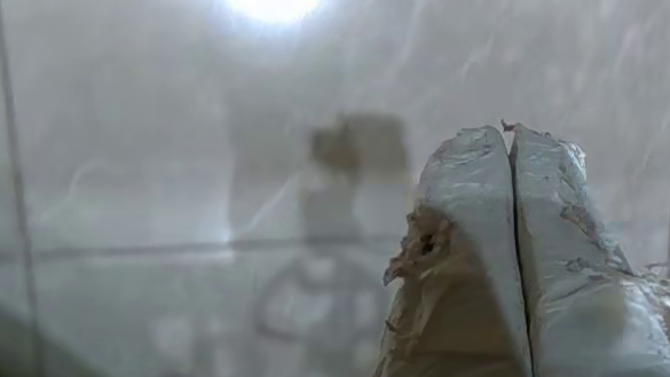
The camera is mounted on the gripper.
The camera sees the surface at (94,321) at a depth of 25.1 inches.
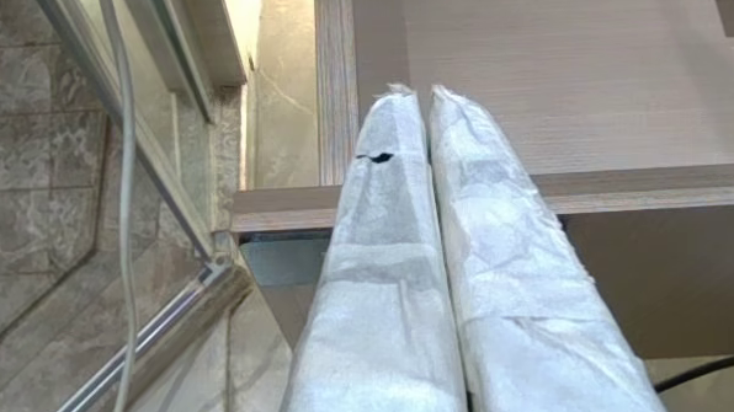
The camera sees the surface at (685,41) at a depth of 18.0 inches.
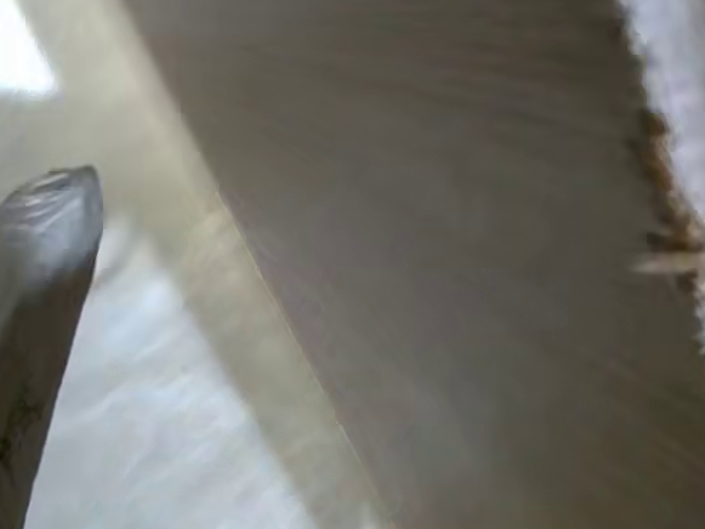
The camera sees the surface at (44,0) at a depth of 16.3 inches.
